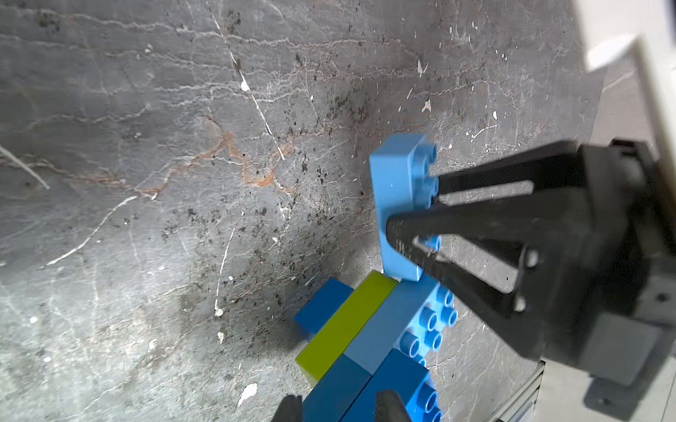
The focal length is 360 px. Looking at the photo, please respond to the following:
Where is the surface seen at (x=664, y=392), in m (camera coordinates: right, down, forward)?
(0.531, 0.277, 0.573)

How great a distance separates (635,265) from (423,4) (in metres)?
0.180

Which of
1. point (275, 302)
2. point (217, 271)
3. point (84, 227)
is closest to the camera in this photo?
point (84, 227)

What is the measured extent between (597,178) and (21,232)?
0.196 metres

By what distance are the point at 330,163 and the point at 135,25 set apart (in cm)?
10.2

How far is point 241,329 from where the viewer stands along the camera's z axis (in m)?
0.172

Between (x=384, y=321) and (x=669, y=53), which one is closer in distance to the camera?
(x=669, y=53)

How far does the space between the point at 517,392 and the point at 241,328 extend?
0.578 m

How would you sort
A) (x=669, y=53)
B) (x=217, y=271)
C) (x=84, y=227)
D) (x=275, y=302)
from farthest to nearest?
(x=275, y=302) → (x=217, y=271) → (x=84, y=227) → (x=669, y=53)

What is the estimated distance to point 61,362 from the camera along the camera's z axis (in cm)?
12.2

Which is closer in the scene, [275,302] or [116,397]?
[116,397]

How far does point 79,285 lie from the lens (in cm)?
12.2

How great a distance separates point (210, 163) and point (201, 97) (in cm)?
2.4

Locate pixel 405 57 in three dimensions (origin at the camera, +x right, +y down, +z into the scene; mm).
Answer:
(42, -88, 219)

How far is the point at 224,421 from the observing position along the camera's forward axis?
17.6 centimetres

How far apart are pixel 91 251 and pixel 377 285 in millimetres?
125

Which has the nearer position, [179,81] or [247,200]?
[179,81]

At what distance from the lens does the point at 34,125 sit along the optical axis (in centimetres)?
10.6

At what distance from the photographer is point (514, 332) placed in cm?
14.3

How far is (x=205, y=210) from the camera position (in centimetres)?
14.8

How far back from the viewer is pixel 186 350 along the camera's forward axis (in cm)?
15.4

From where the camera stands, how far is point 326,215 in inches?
7.75

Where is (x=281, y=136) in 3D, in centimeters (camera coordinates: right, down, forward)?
(-2.6, -3.3, 16.7)
